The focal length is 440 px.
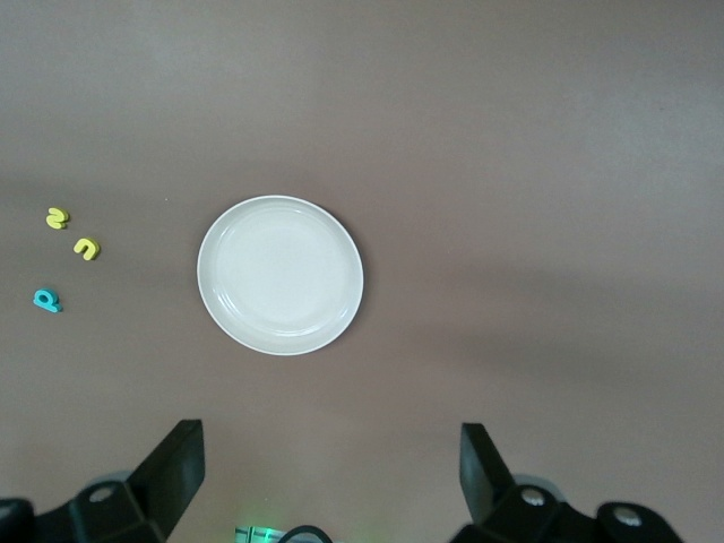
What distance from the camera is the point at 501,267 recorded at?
53.0 cm

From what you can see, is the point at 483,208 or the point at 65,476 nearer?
the point at 483,208

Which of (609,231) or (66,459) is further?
(66,459)

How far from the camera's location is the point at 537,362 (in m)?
0.561

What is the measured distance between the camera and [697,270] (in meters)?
0.521

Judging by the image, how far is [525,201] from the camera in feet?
1.666

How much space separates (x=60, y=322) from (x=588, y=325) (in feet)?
2.253

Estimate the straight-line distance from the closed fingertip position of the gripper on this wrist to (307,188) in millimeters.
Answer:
389

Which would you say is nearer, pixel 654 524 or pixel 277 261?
pixel 654 524

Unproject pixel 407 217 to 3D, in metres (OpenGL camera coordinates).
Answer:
(0.051, 0.066, -0.518)

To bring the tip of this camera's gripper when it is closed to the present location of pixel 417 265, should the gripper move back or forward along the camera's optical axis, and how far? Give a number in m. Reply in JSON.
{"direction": "forward", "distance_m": 0.370}

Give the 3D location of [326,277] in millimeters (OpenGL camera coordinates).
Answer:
(-47, -5, -536)

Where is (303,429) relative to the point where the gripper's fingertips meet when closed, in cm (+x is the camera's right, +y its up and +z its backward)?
(-7.4, -15.7, -44.3)

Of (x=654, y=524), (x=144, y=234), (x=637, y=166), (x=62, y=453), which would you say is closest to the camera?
(x=654, y=524)

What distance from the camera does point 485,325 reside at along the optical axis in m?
0.551

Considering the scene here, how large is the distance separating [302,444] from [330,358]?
0.142 m

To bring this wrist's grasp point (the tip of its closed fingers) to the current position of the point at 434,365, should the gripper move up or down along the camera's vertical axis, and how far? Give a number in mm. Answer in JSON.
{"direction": "down", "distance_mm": 61}

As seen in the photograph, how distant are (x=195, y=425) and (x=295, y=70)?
43.4 cm

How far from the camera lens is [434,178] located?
0.505m

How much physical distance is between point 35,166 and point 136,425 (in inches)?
14.40

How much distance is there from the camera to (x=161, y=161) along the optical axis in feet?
1.683

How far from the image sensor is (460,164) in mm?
500

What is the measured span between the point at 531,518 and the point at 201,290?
1.617 feet

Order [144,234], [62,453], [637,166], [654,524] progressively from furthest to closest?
[62,453], [144,234], [637,166], [654,524]

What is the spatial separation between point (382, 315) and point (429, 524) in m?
0.339

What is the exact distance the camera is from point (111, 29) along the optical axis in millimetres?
476

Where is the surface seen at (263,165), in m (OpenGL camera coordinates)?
(-0.119, 0.125, -0.510)
